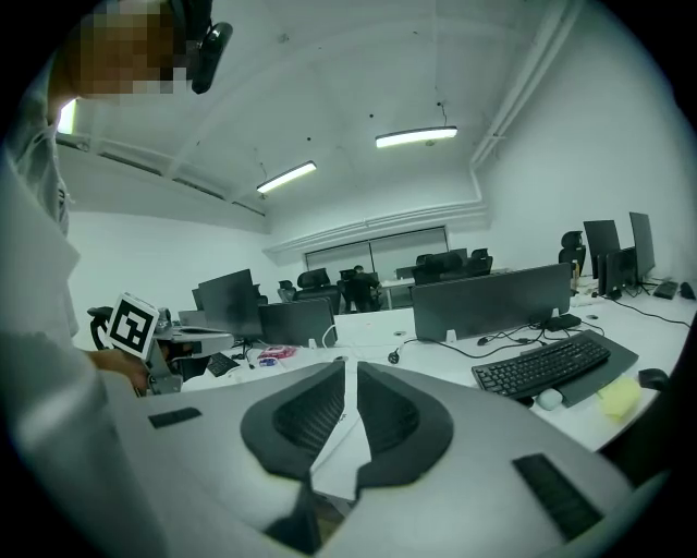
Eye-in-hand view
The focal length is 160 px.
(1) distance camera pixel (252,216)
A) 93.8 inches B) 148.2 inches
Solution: B
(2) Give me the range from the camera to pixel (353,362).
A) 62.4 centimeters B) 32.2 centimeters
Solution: A
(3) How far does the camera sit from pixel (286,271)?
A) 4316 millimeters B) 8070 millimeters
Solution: A
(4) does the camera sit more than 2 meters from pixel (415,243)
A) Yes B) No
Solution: A
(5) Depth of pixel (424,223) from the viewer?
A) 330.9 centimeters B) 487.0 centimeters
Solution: A
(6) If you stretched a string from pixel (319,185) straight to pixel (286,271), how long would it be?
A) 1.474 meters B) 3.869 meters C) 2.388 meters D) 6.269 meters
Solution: C
